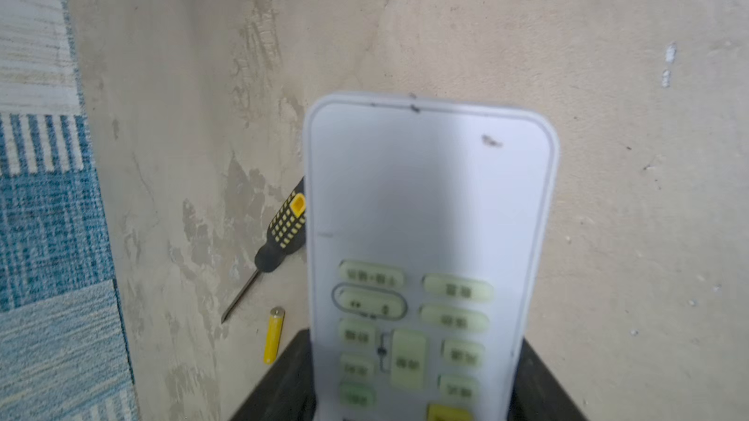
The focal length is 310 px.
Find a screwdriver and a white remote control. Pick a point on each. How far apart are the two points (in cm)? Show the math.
Screwdriver: pixel (287, 232), depth: about 20.7 cm
White remote control: pixel (430, 176), depth: about 6.6 cm
Gap across the image: about 9.2 cm
Depth gap = 20.7 - 6.6 = 14.1 cm
Straight-line distance = sqrt(gap across the image^2 + depth gap^2) = sqrt(9.2^2 + 14.1^2) = 16.8 cm
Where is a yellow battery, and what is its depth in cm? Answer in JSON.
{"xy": [274, 330], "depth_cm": 24.7}
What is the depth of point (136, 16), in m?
0.326
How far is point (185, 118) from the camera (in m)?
0.296
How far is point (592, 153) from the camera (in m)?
0.145
